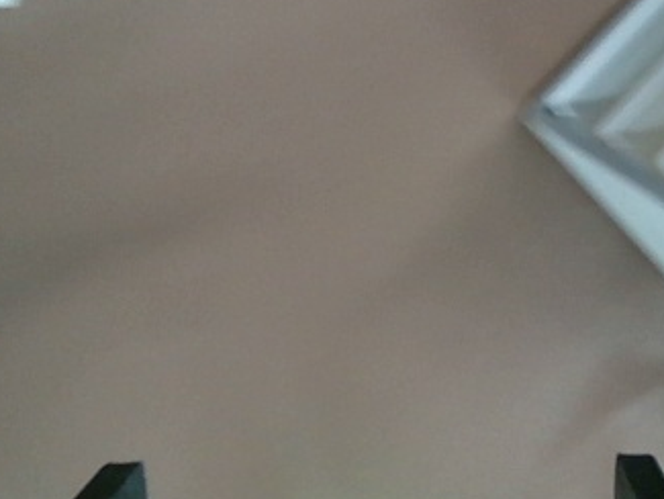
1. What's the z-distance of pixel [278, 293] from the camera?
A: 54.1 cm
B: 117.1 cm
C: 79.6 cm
A
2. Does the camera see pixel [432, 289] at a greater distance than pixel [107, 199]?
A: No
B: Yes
B
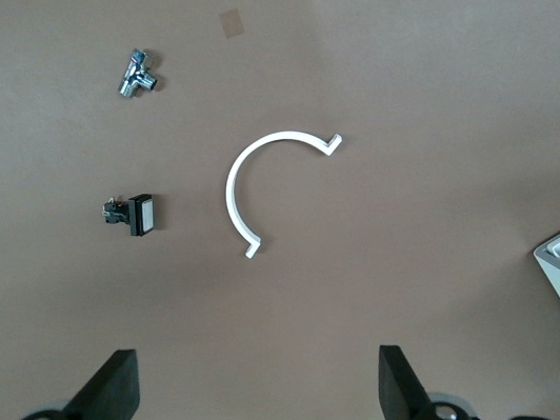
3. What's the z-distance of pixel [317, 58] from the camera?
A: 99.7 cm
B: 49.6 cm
B
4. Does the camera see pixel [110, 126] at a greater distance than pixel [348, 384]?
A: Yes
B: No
B
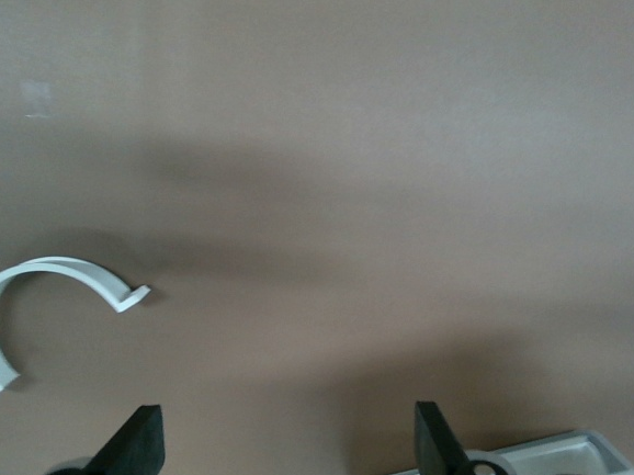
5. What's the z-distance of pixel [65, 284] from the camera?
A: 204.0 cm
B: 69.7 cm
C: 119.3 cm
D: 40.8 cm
D
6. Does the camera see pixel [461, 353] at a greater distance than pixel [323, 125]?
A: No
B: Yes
B
